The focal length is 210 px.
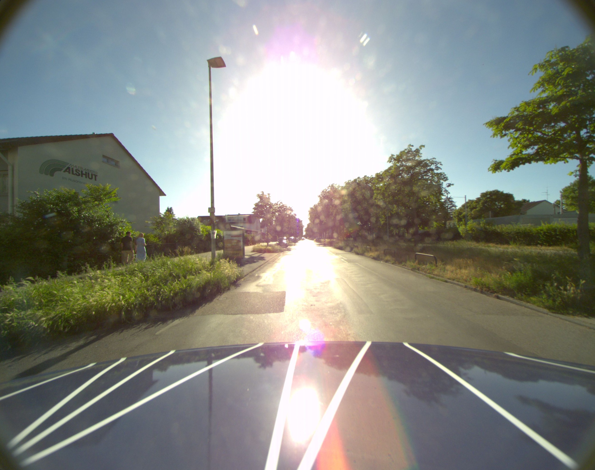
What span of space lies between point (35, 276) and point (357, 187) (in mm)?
22671

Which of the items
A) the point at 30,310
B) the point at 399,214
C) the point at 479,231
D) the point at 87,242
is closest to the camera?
the point at 30,310

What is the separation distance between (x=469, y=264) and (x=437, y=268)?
1.66 meters

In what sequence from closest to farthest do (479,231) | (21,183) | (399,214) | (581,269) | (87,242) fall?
(581,269)
(87,242)
(21,183)
(479,231)
(399,214)

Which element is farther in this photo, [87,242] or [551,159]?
[87,242]

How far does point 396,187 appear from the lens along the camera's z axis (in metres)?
13.3

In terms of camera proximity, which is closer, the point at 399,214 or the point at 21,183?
the point at 21,183

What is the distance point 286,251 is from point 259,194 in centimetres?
709

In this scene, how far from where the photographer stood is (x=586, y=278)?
5160 millimetres

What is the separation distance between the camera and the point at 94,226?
9088 mm

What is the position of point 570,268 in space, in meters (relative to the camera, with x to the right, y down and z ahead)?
(7.70, 0.88, 5.93)

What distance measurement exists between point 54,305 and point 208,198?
4891 millimetres

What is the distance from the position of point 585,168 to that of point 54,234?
1727cm

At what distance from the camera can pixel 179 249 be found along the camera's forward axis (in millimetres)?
16057

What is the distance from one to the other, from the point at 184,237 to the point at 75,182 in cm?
701

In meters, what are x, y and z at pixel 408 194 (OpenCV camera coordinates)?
(6.74, -2.61, 12.84)

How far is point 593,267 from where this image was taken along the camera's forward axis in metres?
5.44

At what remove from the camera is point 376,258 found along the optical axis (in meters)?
14.1

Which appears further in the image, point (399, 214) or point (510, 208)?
point (510, 208)

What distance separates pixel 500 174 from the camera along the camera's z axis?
6675 millimetres

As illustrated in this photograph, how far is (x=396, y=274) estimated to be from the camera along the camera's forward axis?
915cm

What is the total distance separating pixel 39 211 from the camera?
319 inches

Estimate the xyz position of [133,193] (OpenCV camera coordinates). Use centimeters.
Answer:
(-1379, -369, 1747)
